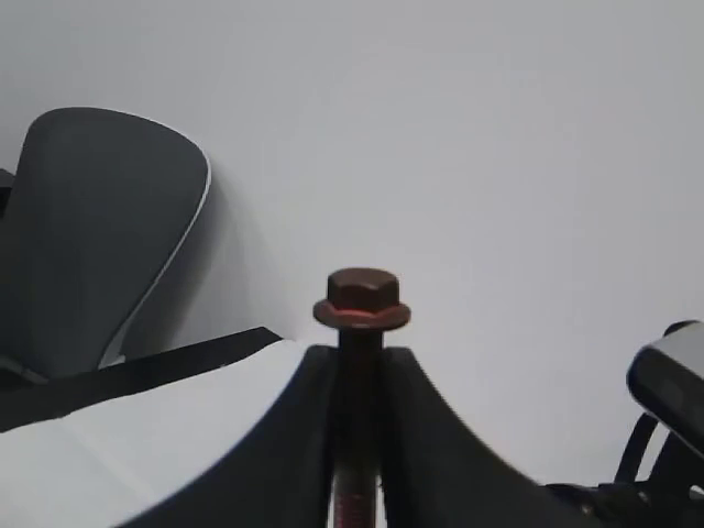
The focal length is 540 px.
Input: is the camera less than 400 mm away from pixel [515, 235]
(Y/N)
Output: N.
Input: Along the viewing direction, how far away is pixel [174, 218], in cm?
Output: Approximately 88.0 cm.
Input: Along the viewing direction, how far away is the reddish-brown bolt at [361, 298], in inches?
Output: Approximately 4.4 in.
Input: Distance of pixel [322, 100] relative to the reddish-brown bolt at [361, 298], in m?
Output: Approximately 0.747 m.
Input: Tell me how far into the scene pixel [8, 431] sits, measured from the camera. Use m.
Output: Approximately 0.519 m.
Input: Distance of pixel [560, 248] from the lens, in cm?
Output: Approximately 65.4 cm.
